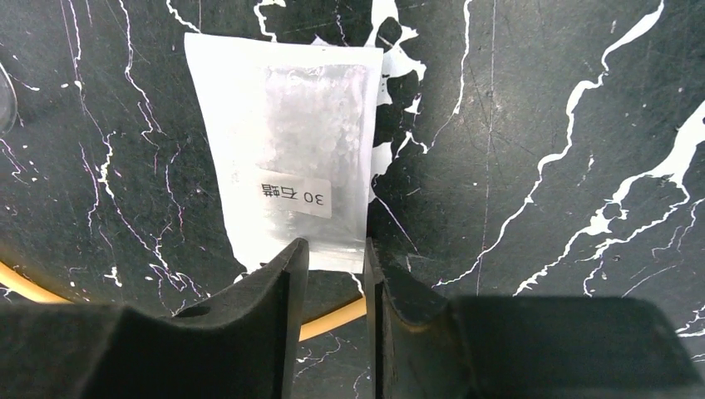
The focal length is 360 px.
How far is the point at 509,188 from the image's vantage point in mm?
127

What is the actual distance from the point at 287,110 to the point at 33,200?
132 millimetres

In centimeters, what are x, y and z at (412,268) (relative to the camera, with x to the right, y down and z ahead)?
(2.6, 2.9, 15.7)

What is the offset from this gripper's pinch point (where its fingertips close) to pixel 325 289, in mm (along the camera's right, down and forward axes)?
(-5, 24, 23)

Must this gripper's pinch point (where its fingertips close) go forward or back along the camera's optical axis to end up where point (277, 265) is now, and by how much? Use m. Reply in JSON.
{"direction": "back", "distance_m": 0.041}

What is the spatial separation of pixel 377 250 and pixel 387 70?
0.059 meters

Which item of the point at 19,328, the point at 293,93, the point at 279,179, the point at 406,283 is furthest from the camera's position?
the point at 279,179

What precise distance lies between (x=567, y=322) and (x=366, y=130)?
95mm

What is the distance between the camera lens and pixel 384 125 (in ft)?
0.388

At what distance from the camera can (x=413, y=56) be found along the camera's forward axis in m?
0.104

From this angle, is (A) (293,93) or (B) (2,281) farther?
(B) (2,281)

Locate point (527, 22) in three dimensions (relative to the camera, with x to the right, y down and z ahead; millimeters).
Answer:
(47, -48, 95)

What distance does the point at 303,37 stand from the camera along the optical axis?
4.12 inches

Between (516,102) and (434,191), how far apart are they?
4.0cm

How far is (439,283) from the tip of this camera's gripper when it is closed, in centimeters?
5.1

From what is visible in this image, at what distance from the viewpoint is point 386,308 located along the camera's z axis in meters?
0.079

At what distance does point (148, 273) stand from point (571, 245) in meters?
0.195

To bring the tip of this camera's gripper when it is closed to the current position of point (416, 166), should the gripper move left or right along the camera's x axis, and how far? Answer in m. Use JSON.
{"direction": "right", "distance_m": 0.030}

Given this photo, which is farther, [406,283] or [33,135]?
[33,135]

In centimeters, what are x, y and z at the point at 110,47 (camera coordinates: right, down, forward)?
(-7.7, -4.9, 11.3)

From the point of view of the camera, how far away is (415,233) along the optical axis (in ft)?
0.474

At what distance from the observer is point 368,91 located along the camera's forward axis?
11.2cm

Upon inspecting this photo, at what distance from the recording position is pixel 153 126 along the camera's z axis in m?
0.129

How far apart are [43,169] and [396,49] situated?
0.493 ft

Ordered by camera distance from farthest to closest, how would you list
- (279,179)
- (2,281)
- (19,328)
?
(2,281) → (279,179) → (19,328)

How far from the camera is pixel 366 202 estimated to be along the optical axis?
5.37 inches

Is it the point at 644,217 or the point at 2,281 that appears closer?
the point at 644,217
